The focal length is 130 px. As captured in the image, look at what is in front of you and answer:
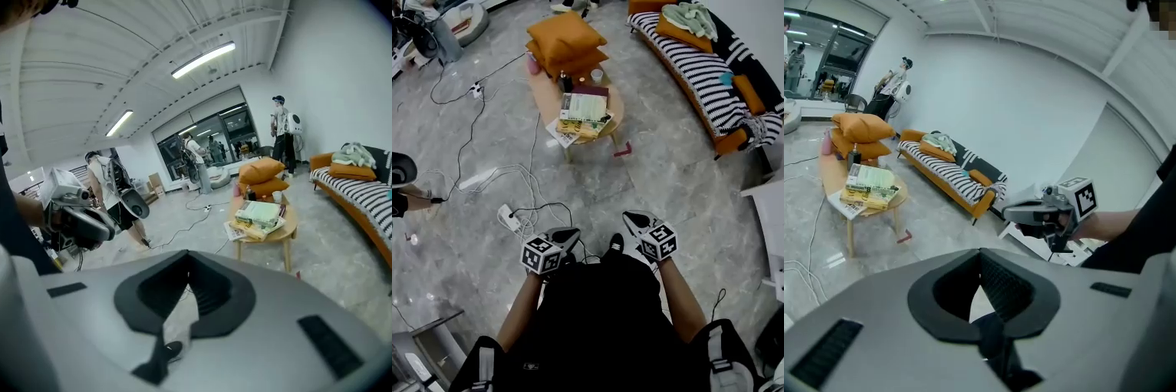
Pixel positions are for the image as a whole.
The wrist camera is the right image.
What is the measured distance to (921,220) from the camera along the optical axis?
121.6 centimetres

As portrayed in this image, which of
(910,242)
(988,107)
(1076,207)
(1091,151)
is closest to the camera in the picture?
(1076,207)

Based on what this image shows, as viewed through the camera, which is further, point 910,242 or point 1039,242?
point 1039,242

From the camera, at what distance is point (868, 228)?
2.665 feet

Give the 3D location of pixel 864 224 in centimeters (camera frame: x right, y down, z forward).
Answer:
(-94.8, 24.6, 81.5)

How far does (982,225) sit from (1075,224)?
1.531 metres

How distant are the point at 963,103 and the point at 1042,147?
4.875 ft

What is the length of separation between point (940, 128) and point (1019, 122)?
1.405 m

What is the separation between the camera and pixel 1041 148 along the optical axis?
1.587 metres

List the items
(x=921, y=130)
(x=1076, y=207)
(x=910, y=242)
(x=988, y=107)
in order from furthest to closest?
(x=921, y=130) → (x=988, y=107) → (x=910, y=242) → (x=1076, y=207)

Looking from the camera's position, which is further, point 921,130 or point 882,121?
point 921,130

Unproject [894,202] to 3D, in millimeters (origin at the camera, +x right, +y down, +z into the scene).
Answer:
(-486, 42, 640)

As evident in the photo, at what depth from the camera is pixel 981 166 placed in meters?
1.897

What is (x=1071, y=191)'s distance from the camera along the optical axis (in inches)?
7.95

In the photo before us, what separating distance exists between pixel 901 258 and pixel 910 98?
3.247 m

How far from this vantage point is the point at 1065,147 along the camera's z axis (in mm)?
1459

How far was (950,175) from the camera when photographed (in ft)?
5.008

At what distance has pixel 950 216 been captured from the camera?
1.494 metres

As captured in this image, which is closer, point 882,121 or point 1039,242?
point 882,121

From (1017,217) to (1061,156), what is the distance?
69.05 inches

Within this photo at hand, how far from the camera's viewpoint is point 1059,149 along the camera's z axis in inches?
58.81

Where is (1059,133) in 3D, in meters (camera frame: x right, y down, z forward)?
(1.097, -0.844, 1.438)

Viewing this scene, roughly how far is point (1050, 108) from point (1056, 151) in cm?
61.2
